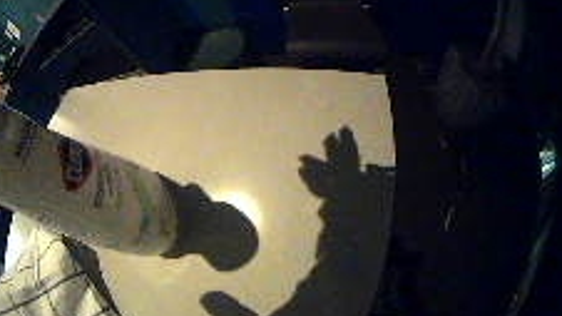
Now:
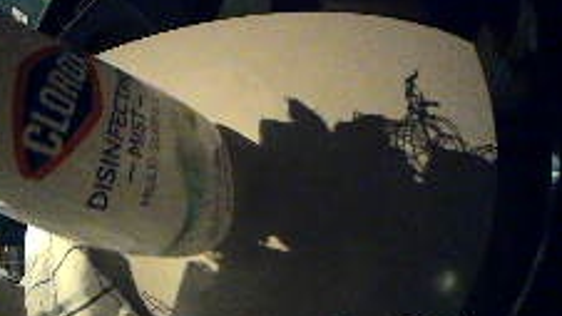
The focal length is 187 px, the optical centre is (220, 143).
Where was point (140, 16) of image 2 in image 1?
[126, 50]
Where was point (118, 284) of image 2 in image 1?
[87, 270]
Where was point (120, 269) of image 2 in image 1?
[90, 262]
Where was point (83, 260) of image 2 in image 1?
[62, 248]
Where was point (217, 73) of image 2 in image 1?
[168, 117]
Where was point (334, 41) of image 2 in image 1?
[248, 94]
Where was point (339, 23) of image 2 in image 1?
[255, 79]
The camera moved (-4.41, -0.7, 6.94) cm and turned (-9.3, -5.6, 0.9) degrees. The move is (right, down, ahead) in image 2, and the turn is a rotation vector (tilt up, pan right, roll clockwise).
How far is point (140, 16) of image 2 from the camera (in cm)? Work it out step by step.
In image 1: (126, 50)
Lens distortion: too large to triangulate
Depth by eye ≈ 72.6 cm
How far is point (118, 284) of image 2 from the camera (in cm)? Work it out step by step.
In image 1: (87, 270)
Lens distortion: too large to triangulate
Depth by eye ≈ 14.0 cm
